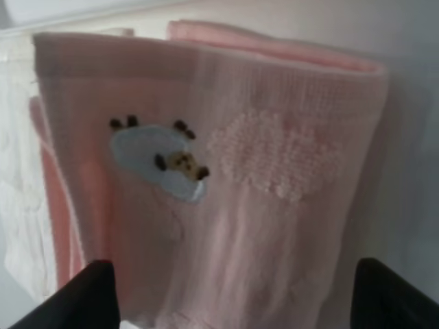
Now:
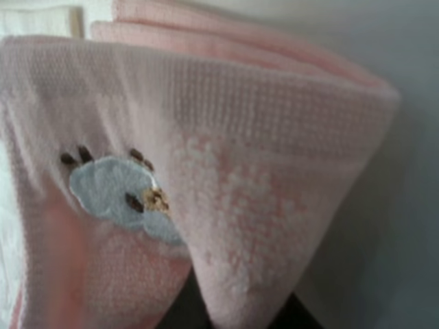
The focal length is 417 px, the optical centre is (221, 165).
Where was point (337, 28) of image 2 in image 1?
[332, 33]
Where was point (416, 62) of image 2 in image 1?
[387, 54]
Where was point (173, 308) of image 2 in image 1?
on the gripper
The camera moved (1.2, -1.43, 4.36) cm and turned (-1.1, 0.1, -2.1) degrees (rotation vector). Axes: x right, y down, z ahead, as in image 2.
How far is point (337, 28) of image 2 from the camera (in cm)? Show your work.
Match in image 1: (332, 33)
Lens distortion: small
Corrected for the turn = (332, 33) rotated by (1.1, -0.1, 2.1) degrees = (337, 28)
Shift in x = 337 − 337 = 0 px, too small to triangulate
Estimated depth ≈ 10.8 cm
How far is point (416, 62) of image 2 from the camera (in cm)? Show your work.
Match in image 1: (387, 54)
Lens distortion: small
Corrected for the turn = (387, 54) rotated by (1.1, -0.1, 2.1) degrees = (391, 52)
Shift in x = 391 − 416 = -25 px
Pixels from centre = 391 − 221 = 170 px
Depth = (focal length × move right − pixels from centre × move ahead) ÷ shift = (417 × 1.2 − 170 × 4.36) ÷ (-25) = (500.4 − 741.2) ÷ (-25) = -240.8 ÷ (-25) = 9.6 cm
